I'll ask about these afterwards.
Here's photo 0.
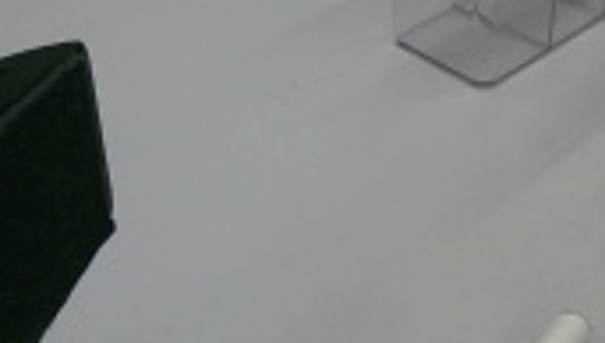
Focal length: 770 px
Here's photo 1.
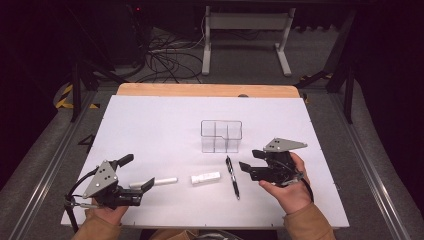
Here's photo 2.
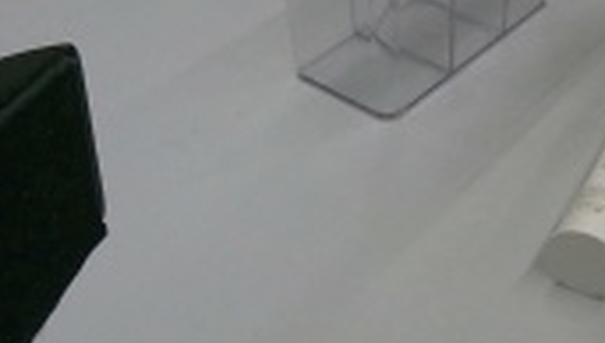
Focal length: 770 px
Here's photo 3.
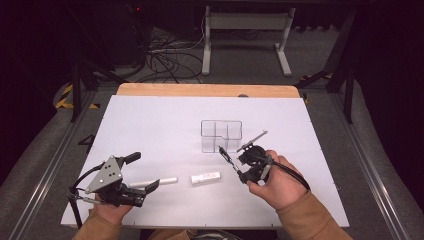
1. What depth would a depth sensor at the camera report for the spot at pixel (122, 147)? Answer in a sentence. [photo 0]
The spot at pixel (122, 147) sits about 31.9 cm away.
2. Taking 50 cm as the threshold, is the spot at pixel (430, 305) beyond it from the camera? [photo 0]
No
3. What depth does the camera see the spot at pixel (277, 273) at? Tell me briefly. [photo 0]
Around 25.4 cm.
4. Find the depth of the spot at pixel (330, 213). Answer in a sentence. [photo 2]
It's 28.5 cm away.
